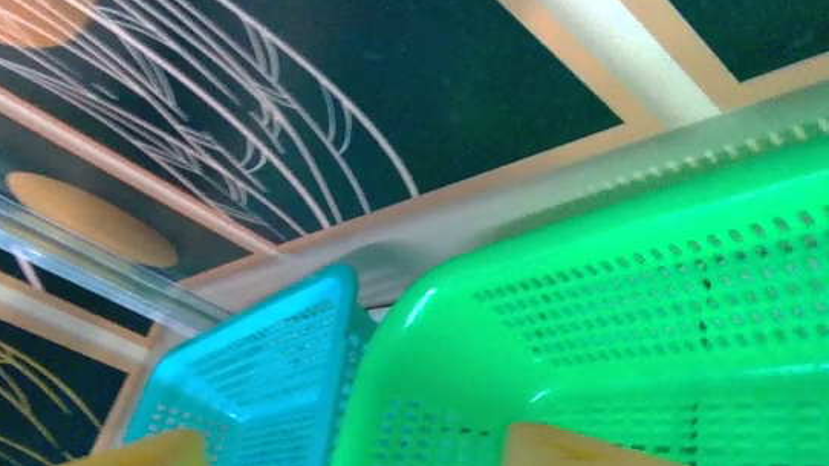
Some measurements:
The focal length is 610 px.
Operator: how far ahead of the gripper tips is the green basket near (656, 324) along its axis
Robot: In the gripper's forward direction, the gap from the tips to the green basket near (656, 324) measures 155 mm.
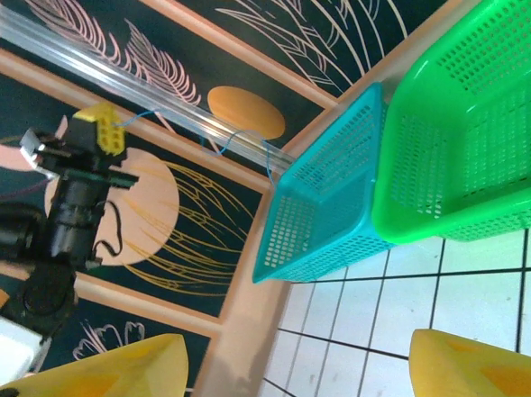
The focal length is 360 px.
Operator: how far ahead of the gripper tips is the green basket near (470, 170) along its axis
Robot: In the gripper's forward direction, the gap from the tips to the green basket near (470, 170) measures 346 mm.
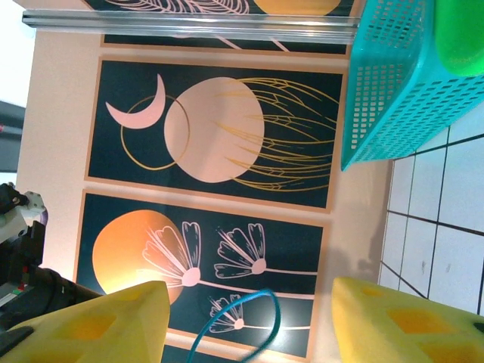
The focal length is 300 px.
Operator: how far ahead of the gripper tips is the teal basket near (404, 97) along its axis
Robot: In the gripper's forward direction, the gap from the tips to the teal basket near (404, 97) measures 197 mm.
